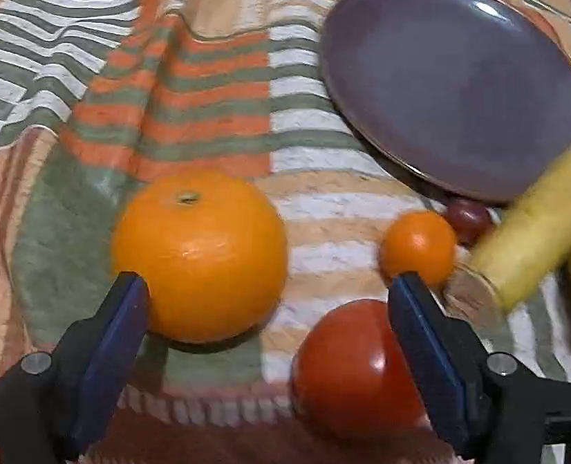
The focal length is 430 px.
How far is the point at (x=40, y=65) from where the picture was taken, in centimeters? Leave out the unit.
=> 21.7
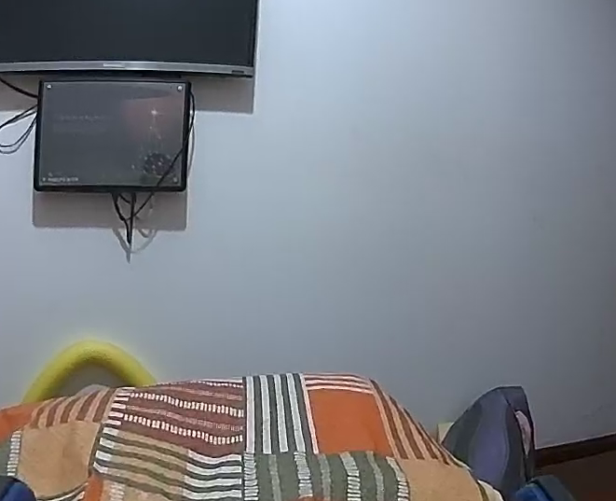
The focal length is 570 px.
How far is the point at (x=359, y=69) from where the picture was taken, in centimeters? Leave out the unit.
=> 162.1
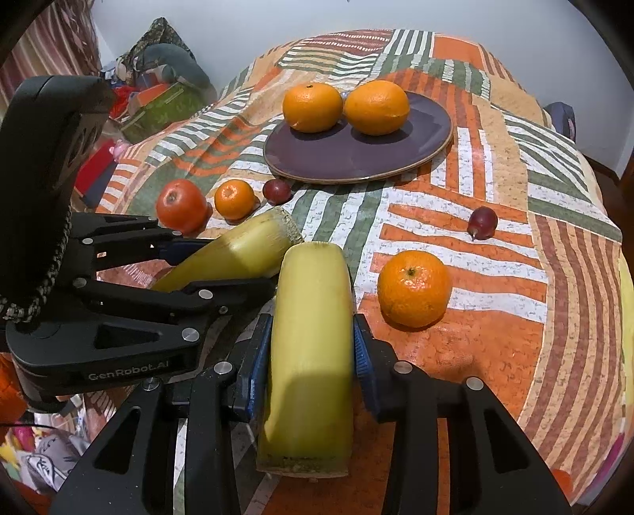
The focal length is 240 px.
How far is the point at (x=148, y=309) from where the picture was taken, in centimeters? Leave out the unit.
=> 8.3
